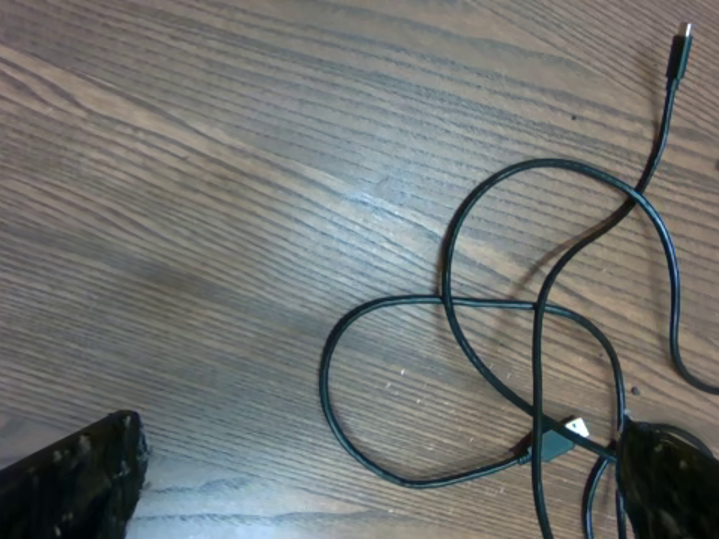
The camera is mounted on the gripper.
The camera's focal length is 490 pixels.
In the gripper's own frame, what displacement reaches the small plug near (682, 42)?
Right: 18.1 centimetres, then up: 6.7 centimetres, then forward: 25.9 centimetres

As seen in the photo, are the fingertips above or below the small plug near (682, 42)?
Below

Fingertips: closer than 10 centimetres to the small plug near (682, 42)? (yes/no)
No

